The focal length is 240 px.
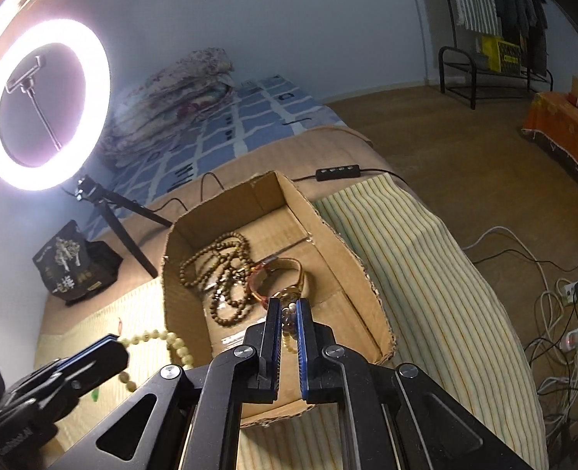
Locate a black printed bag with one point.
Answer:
(75, 265)

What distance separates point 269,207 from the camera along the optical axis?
336mm

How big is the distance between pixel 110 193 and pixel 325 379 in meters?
0.405

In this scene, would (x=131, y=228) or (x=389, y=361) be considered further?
(x=131, y=228)

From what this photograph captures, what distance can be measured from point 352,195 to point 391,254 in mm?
109

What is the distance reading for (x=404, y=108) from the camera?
1150 millimetres

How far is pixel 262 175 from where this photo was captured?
304 mm

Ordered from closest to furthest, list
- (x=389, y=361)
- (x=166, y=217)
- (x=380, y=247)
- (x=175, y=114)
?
(x=389, y=361)
(x=380, y=247)
(x=166, y=217)
(x=175, y=114)

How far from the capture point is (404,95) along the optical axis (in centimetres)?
129.5

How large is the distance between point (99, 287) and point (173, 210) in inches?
9.17

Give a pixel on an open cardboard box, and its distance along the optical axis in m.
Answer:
(344,253), 0.200 m

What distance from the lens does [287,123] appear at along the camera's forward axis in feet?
1.954

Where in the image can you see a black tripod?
(115,215)

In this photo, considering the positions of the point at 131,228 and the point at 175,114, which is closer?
the point at 131,228

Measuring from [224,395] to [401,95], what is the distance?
1783 mm

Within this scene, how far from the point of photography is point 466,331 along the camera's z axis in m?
0.166

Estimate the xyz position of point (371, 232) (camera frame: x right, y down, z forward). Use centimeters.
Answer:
(9.7, -0.4, 26.9)

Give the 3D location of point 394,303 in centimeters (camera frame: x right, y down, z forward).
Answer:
(10.2, 6.6, 20.9)

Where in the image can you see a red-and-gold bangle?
(282, 273)

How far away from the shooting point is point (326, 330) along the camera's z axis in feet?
0.307

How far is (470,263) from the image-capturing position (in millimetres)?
212
